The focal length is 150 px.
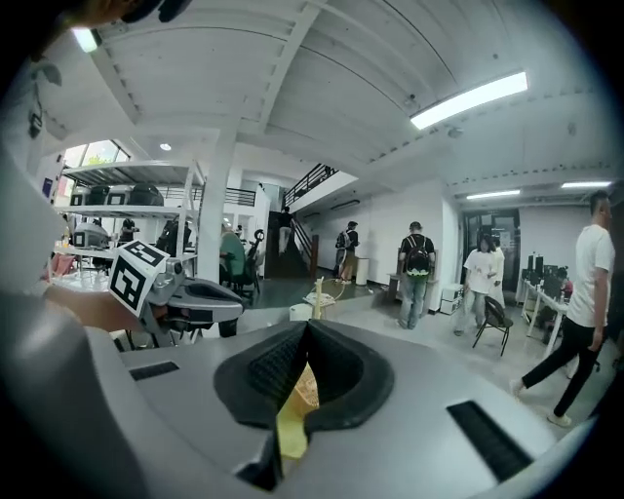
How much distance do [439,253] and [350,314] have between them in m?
2.160

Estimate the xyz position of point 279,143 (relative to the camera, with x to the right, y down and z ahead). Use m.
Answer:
(-0.465, -1.514, 1.884)

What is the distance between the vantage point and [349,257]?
386.6cm

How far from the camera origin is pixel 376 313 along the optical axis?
260.0 cm

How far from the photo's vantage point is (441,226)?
237.9cm

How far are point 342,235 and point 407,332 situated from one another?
2.561 m

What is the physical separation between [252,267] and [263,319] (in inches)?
31.00

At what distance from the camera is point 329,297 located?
2094mm

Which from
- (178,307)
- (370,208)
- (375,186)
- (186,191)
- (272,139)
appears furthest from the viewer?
(370,208)

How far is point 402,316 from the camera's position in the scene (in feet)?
6.672

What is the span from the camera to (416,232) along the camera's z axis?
2.086m

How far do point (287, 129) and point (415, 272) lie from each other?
285.9cm

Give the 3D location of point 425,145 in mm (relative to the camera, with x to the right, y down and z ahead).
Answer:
(1660, -1460, 1552)

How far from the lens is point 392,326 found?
6.867 ft

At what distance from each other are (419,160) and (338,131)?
1622 mm

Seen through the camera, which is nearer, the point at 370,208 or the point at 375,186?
the point at 375,186

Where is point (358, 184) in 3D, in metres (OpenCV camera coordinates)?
(1.090, -1.421, 3.148)

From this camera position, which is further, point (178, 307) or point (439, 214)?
point (439, 214)

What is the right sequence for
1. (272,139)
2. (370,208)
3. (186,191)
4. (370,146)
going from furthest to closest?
1. (370,208)
2. (370,146)
3. (272,139)
4. (186,191)

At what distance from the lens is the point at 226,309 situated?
182mm

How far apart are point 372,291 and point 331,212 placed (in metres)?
3.557

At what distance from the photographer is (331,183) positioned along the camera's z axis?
3735 mm
